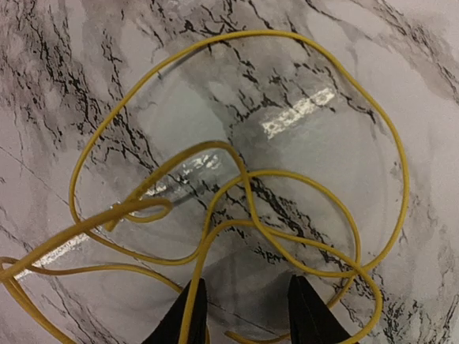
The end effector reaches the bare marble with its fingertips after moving 0.073 m right, 0.093 m up and 0.046 m forward.
